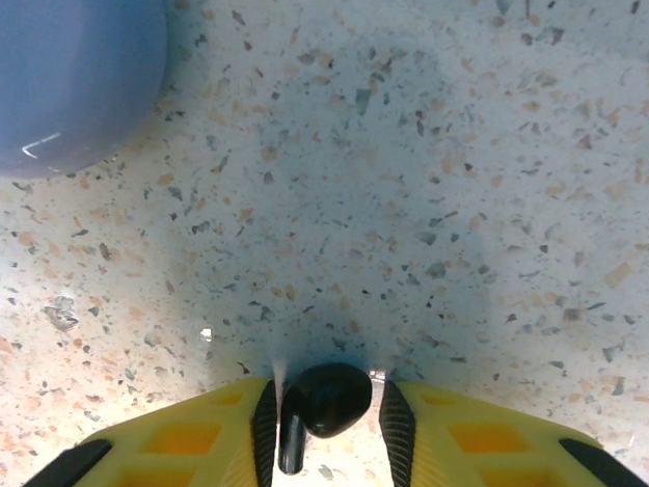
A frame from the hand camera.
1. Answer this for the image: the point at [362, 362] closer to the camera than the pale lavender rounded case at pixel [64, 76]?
No.
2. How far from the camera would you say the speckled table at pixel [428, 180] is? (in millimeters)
76
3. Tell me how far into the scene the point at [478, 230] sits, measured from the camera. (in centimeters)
7.8
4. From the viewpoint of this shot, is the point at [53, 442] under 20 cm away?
Yes.
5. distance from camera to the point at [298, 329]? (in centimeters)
8.8
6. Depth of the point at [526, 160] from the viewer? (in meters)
0.074
